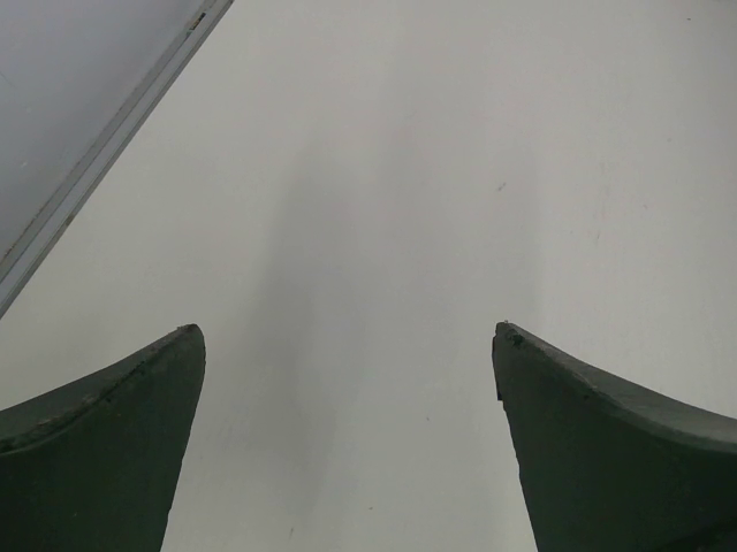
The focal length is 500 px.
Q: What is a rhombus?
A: A rhombus is a four-sided flat shape whose sides are all the same length.
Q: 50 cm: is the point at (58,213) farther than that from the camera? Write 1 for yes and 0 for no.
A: 0
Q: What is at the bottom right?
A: A dark gripper finger
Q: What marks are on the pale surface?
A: It has a few small dark specks and faint scratches scattered across it.
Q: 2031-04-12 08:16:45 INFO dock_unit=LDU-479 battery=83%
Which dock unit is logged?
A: LDU-479
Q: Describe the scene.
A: Two dark gripper fingers reach in from the lower corners over a plain, pale surface. A grey strip runs diagonally across the upper left corner, with a smooth grey area beyond it. Nothing is held between the fingers.
